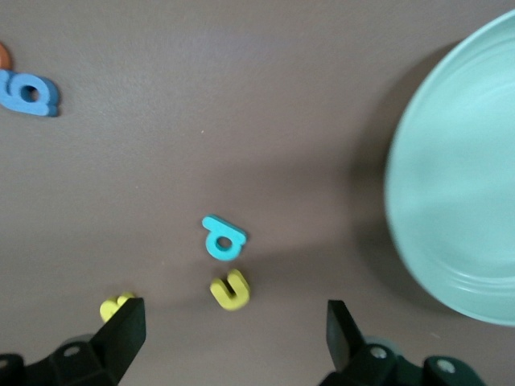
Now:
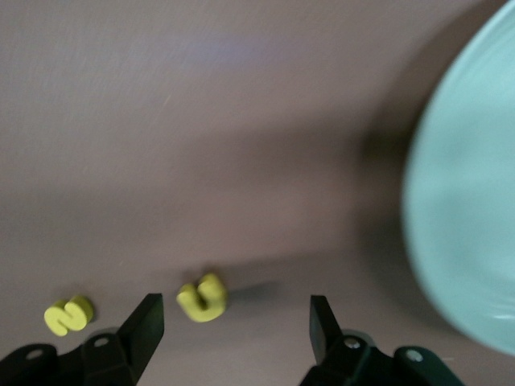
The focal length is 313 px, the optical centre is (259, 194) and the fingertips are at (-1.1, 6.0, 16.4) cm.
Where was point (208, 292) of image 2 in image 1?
[235, 282]
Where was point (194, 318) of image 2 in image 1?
[224, 306]
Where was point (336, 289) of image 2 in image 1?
[338, 279]
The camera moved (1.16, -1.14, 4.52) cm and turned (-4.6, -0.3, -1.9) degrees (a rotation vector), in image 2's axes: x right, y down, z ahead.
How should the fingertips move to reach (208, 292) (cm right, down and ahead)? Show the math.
Match in image 1: (235, 282)
Lens distortion: small
Corrected for the turn = (235, 282) rotated by (4.6, 0.3, 1.9) degrees = (235, 255)
Parallax in y = 255 - 292 = -37 px
Pixels from centre = 255 - 194 = 61 px
Depth = (focal length * move down - pixels from centre * move ahead) / parallax = (313 * (-1.14) - 61 * 4.52) / (-37) = (-356.82 - 275.72) / (-37) = -632.54 / (-37) = 17.1 cm
Right of the camera = (x - centre x) * depth / focal length = (208 - 259) * 17.1 / 313 = -2.8 cm
Down from the camera = (y - centre y) * depth / focal length = (292 - 194) * 17.1 / 313 = 5.4 cm
Offset = (right, down, depth) - fingertips = (-2.8, 5.4, 17.1) - (-1.1, 6.0, 16.4) = (-1.7, -0.6, 0.7) cm
If I closed now, would that point be between the fingertips? maybe
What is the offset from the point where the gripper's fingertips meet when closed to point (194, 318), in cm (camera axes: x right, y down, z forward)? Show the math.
Match in image 1: (224, 306)
Lens distortion: small
Corrected for the turn = (224, 306) rotated by (4.6, 0.3, 1.9) degrees = (223, 277)
Parallax in y = 277 - 318 = -41 px
Pixels from centre = 277 - 194 = 83 px
Depth = (focal length * move down - pixels from centre * move ahead) / parallax = (313 * (-1.14) - 83 * 4.52) / (-41) = (-356.82 - 375.16) / (-41) = -731.98 / (-41) = 17.9 cm
Right of the camera = (x - centre x) * depth / focal length = (194 - 259) * 17.9 / 313 = -3.7 cm
Down from the camera = (y - centre y) * depth / focal length = (318 - 194) * 17.9 / 313 = 7.1 cm
Offset = (right, down, depth) - fingertips = (-3.7, 7.1, 17.9) - (-1.1, 6.0, 16.4) = (-2.6, 1.1, 1.5) cm
If I closed now, would that point be between the fingertips? maybe
